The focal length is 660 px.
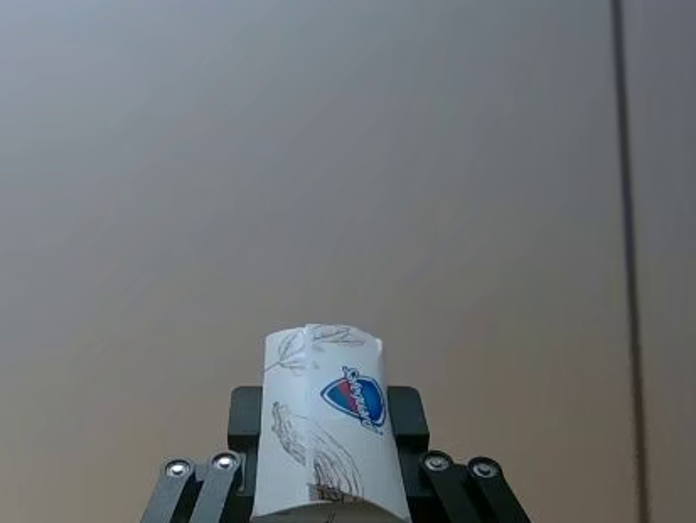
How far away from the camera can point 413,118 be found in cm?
41.7

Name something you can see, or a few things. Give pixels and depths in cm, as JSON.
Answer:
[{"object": "white carton", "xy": [326, 441], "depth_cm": 14.8}]

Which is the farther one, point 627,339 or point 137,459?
point 137,459

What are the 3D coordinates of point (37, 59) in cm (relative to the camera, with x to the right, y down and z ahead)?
(-21.2, -13.8, 43.6)

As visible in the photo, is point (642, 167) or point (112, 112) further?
point (112, 112)

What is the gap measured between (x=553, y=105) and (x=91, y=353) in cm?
34.0

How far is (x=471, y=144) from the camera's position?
0.415m

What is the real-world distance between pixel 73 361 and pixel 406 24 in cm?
31.5

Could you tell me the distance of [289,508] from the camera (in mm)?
138

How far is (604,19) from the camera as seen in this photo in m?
0.404

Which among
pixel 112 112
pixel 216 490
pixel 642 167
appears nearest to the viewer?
pixel 216 490

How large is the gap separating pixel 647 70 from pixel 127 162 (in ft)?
1.068

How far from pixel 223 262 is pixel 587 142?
0.773ft

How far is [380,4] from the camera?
41.4 centimetres

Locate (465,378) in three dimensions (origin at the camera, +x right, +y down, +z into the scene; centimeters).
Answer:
(7.3, 7.4, 42.2)

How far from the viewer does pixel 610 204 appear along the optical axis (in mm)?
409

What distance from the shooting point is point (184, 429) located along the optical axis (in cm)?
44.1

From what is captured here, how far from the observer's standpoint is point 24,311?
0.448 meters
